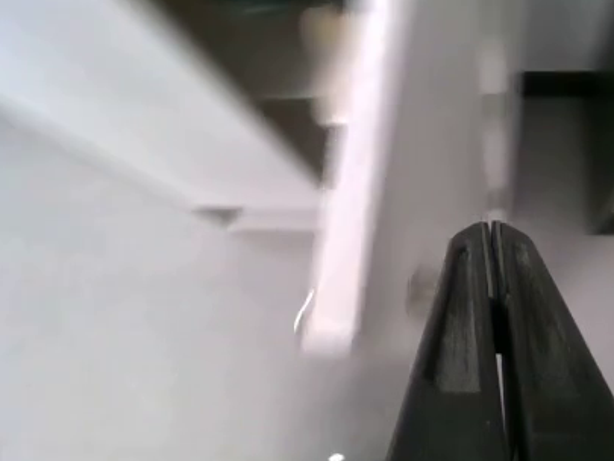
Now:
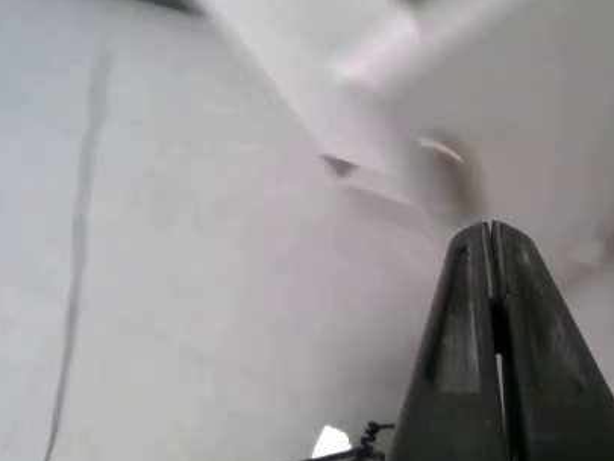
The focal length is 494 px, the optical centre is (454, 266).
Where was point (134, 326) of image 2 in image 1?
[50, 446]
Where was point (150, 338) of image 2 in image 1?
[72, 452]
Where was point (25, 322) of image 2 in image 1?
out of view
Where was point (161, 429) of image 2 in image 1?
out of view
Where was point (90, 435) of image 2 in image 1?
out of view
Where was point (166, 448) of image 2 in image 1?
out of view
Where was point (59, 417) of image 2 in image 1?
out of view
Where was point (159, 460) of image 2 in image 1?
out of view
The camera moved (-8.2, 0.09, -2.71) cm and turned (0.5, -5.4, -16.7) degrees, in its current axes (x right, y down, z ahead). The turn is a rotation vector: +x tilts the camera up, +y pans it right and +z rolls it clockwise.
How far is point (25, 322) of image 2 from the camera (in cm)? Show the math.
Match in image 1: out of view, so can't triangulate
Depth by eye ≈ 109.3 cm
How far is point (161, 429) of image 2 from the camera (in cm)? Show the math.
Match in image 1: out of view, so can't triangulate
Depth by eye ≈ 101.7 cm
